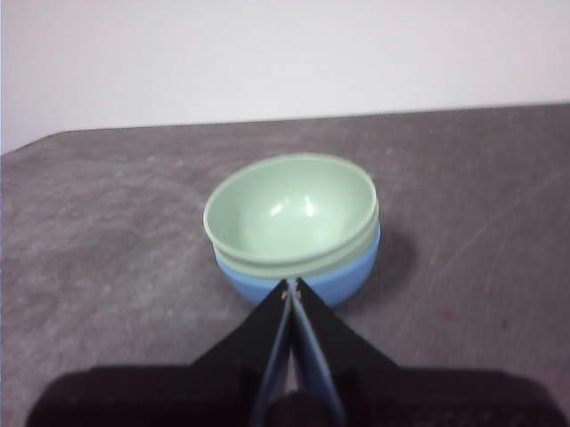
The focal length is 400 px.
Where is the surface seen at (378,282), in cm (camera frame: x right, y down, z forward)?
(7.4, 6.0, 34.5)

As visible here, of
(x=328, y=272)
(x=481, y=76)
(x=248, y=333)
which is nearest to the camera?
(x=248, y=333)

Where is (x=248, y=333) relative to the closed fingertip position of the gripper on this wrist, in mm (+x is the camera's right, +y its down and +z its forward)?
(-10, 2, -41)

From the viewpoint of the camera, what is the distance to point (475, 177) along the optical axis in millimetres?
476

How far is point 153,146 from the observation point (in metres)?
0.781

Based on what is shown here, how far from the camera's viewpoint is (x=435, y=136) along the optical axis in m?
0.603

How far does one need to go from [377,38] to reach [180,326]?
0.564m

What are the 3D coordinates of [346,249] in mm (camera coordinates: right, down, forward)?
(38, 26, 277)

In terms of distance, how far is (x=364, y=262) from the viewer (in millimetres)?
292

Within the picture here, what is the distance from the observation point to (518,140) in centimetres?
54.4

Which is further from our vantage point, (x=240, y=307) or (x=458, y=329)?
(x=240, y=307)

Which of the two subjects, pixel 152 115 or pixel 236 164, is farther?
pixel 152 115

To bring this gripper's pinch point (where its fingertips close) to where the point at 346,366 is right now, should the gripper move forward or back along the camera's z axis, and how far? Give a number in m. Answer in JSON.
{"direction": "back", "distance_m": 0.054}

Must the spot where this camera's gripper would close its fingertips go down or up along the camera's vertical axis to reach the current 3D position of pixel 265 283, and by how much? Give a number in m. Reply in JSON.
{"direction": "down", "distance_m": 0.023}

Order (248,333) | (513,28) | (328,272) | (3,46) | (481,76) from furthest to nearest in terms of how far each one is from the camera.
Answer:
(3,46) → (481,76) → (513,28) → (328,272) → (248,333)

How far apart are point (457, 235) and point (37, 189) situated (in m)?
0.649

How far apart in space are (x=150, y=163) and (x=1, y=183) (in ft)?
0.905

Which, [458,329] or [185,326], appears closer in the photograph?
[458,329]

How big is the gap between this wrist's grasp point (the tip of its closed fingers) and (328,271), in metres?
0.144

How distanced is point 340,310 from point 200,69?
631 mm

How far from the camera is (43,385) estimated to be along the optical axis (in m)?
0.299

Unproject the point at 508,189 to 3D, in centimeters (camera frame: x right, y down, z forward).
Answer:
(23.7, -2.6, 44.2)

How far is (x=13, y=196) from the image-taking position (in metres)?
0.657

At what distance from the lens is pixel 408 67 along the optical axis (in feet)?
2.241

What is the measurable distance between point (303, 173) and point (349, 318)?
135 millimetres

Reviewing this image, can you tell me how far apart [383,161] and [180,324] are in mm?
352

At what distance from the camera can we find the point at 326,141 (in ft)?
2.165
